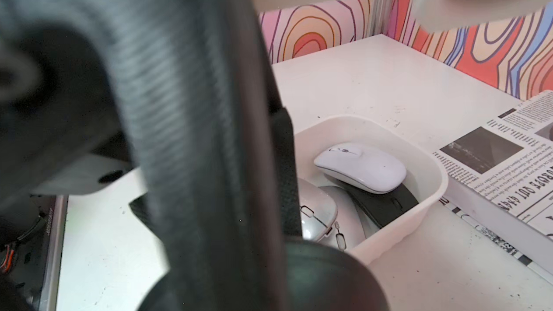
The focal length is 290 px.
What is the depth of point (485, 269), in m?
0.291
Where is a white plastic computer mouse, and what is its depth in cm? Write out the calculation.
Location: (358, 164)
Edges: (325, 150), (401, 182)
Span in pixels = √((401 − 325)² + (182 − 150)²) = 82 px
Real span ≈ 9.7 cm
Distance from the camera = focal length × real span ÷ span in pixels = 290 × 9.7 ÷ 82 = 34.3 cm
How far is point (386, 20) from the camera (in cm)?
73.8
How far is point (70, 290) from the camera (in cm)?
31.4
